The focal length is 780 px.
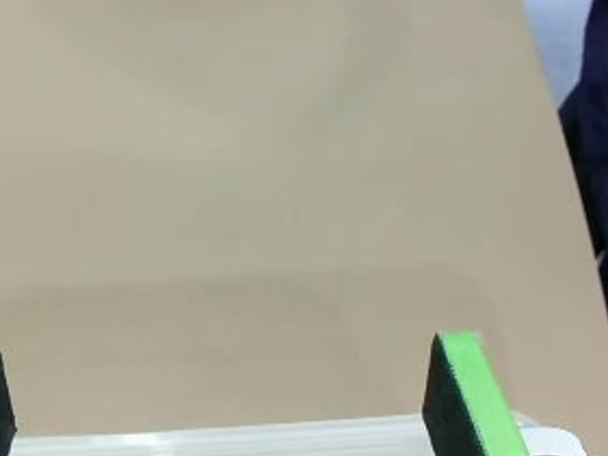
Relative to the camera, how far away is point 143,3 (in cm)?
58.2

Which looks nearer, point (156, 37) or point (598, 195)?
point (156, 37)

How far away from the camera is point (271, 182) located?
53.6cm

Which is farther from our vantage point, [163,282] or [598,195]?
[598,195]

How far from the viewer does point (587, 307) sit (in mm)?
524

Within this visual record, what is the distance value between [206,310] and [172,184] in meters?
0.091

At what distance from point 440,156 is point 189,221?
0.182 meters

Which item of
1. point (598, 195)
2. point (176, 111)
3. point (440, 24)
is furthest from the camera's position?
point (598, 195)

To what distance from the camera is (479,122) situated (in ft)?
1.870

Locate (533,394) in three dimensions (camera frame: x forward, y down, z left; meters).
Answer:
(0.499, 0.111, -0.151)

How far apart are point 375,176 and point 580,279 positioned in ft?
0.534

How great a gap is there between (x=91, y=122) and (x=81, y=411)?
0.204m

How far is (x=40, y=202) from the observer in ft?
1.691

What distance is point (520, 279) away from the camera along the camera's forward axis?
20.74 inches

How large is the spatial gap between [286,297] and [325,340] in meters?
0.038

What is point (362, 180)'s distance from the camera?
54.4 centimetres

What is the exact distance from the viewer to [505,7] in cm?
61.2

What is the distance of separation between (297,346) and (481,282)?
131 millimetres

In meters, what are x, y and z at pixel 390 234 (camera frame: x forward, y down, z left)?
(0.531, 0.005, -0.058)

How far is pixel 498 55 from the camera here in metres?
0.594

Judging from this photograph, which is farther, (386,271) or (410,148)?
(410,148)

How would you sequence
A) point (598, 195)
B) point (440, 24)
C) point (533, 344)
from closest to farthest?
point (533, 344) → point (440, 24) → point (598, 195)

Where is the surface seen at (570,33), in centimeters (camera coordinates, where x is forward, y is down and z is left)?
(174.7, -43.9, -63.3)
